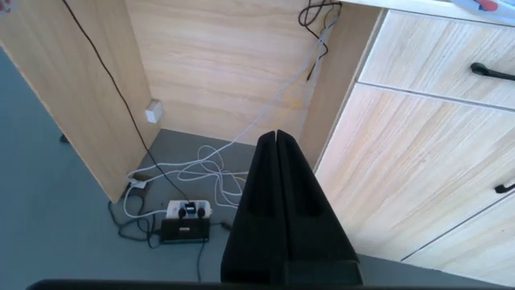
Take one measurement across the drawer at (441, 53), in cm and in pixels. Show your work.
True size: about 12.6 cm
Endpoints: (436, 94), (447, 18)
Size in pixels = sqrt((447 - 436)^2 + (94 - 18)^2) = 77 px
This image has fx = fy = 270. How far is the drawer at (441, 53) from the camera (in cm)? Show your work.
Depth = focal length * true size / size in pixels = 270 * 12.6 / 77 = 44.2 cm
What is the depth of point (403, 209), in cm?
77.0
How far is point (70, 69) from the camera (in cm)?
75.4
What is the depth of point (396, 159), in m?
0.613
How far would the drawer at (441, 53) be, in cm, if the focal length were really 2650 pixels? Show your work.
Depth = focal length * true size / size in pixels = 2650 * 12.6 / 77 = 433.6 cm
